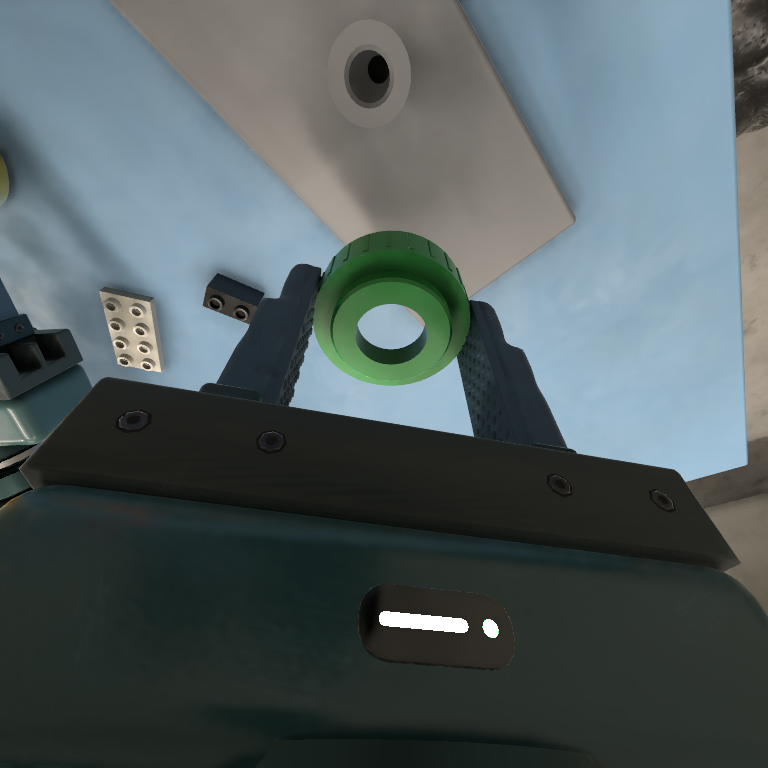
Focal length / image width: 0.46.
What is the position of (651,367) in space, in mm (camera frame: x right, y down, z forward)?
(209, -13, 292)

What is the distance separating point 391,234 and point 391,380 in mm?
54

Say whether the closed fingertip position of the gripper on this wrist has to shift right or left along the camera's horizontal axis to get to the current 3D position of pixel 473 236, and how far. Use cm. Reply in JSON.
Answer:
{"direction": "right", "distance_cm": 4.9}

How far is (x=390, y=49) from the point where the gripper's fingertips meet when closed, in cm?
7.8

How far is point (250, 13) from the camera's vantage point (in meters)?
0.158

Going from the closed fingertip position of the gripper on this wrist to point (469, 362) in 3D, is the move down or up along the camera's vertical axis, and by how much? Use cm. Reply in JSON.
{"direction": "down", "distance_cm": 2.4}

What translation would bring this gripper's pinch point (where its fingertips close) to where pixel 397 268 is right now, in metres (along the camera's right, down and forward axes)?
(0.001, -0.007, -0.025)

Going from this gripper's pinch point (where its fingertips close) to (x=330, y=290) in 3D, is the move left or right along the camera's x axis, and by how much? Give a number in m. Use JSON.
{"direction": "left", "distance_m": 0.022}

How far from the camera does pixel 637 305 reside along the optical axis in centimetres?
25.7

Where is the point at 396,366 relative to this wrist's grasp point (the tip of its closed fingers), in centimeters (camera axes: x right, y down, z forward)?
(0.2, 2.5, -0.6)

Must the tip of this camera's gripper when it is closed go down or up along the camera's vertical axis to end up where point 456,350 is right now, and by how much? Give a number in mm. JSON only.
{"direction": "down", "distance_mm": 18}

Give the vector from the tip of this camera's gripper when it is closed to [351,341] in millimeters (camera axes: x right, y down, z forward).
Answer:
(-15, 16, -13)

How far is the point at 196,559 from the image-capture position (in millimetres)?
44

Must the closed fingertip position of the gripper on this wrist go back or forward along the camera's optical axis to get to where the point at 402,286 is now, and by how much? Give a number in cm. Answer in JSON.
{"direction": "back", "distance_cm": 2.8}

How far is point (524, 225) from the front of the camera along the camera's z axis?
213 millimetres

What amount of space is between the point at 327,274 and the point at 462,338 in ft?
0.180

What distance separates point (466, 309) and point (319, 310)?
53 millimetres

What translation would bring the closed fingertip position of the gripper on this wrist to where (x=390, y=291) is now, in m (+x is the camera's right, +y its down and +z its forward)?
(-0.001, 0.001, -0.026)

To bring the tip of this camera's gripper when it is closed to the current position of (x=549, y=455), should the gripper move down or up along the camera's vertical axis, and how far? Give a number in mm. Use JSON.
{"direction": "down", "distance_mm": 45}

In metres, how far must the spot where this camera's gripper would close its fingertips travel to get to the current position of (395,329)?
0.122
